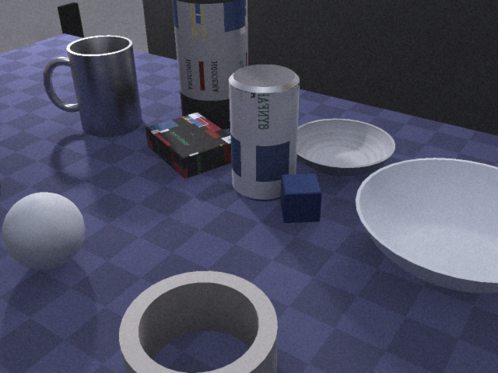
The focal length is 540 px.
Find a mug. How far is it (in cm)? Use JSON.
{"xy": [100, 85], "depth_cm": 63.2}
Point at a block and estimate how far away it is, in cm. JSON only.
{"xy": [300, 198], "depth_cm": 49.7}
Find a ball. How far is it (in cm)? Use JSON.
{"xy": [43, 231], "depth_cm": 42.2}
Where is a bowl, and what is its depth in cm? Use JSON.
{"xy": [343, 146], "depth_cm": 63.0}
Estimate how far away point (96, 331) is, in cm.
40.2
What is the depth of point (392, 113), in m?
0.714
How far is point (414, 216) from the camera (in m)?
0.506
